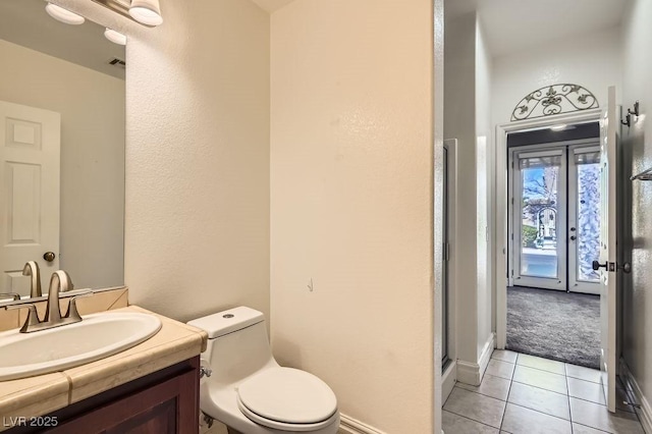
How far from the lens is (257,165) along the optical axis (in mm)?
1969

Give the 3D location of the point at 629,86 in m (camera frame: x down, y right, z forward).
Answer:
(-0.97, 2.26, 2.31)

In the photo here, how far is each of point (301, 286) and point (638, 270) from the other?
224cm

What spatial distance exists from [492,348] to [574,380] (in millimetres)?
633

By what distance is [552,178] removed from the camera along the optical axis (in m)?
5.39

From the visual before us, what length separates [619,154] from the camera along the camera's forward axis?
2467mm

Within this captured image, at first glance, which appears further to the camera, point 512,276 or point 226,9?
point 512,276

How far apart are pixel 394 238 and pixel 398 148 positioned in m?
0.45

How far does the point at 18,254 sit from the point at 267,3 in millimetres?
1856

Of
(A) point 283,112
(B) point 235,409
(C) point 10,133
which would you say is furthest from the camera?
(A) point 283,112

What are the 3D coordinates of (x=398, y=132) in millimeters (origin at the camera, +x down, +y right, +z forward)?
(-414, 359, 1526)

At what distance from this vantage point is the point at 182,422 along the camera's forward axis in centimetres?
99

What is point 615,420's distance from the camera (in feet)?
6.37

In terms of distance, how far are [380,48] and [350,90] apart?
245 millimetres

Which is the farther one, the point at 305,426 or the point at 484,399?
the point at 484,399

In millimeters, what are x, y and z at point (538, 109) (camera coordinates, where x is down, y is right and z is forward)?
(-1010, 1997, 2912)

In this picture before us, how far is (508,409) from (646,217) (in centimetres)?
148

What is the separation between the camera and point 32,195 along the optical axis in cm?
119

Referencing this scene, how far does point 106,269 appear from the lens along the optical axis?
1.35 metres

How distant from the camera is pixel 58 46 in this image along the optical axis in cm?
125

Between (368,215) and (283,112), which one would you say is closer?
(368,215)

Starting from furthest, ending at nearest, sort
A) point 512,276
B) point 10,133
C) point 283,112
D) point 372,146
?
point 512,276, point 283,112, point 372,146, point 10,133

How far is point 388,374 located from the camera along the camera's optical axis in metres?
1.56
